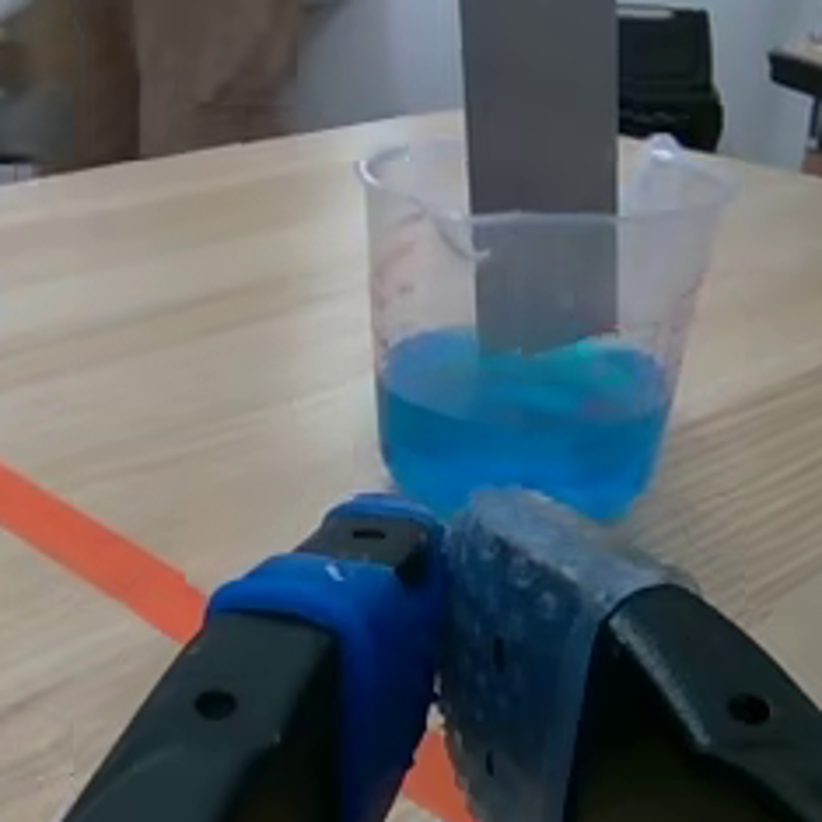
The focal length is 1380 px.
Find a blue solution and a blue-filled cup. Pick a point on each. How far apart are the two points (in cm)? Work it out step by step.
Blue solution: pixel (564, 421), depth ≈ 34.1 cm
Blue-filled cup: pixel (526, 327), depth ≈ 32.7 cm
Gap across the image ≈ 2.4 cm
Depth gap = 34.1 - 32.7 = 1.4 cm
Straight-line distance = sqrt(gap across the image^2 + depth gap^2) = sqrt(2.4^2 + 1.4^2) = 2.8 cm
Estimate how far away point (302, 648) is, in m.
0.10
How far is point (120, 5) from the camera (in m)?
1.64
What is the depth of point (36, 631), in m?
0.31
